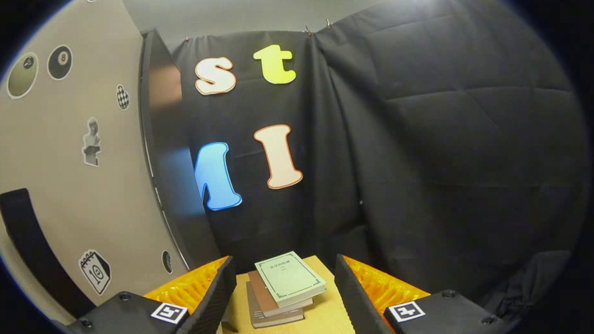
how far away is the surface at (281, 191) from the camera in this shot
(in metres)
0.875
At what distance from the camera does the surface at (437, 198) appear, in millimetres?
623
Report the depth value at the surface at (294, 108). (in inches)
35.6
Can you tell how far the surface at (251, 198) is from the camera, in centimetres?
82.8
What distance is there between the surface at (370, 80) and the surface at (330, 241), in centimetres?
84.2
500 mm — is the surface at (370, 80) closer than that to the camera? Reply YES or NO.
NO.
